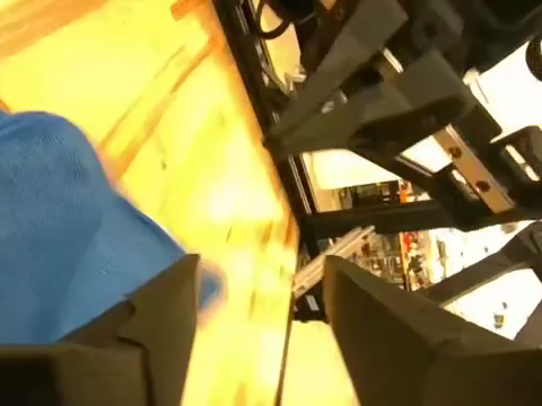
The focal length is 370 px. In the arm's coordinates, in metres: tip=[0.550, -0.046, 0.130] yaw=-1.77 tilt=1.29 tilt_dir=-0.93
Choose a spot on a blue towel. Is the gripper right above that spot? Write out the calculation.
Blue towel: at (11, 247)
Where the gripper would land: (20, 299)
Offset right in the image ≈ -0.010 m
Offset up in the image ≈ 0.019 m
Image right, in the arm's axes = (cos(yaw), sin(yaw)) = (cos(-1.77), sin(-1.77)) = (-0.198, -0.980)
Image up, in the arm's axes = (-sin(yaw), cos(yaw)) = (0.980, -0.198)
Move = offset right × image right + offset up × image up = -0.010 × (-0.198, -0.980) + 0.019 × (0.980, -0.198) = (0.021, 0.006) m
New position = tip + move = (0.550, -0.046) + (0.021, 0.006) = (0.571, -0.040) m
Length of the move = √(0.021² + 0.006²) = 0.022 m
Lined up (within 0.02 m)? 0.022 ≥ 0.02, so no
